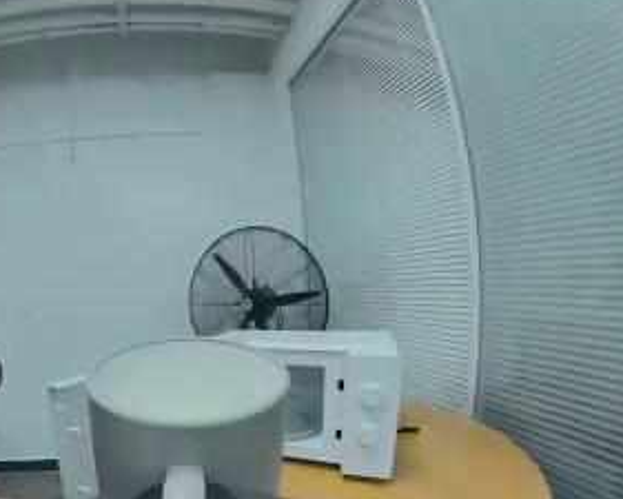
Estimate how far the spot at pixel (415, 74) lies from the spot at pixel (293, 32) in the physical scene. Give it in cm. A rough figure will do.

113 cm

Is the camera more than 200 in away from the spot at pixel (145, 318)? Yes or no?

No

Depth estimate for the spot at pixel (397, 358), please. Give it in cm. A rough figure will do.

60 cm

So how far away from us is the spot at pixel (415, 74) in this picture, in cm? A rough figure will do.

125 cm

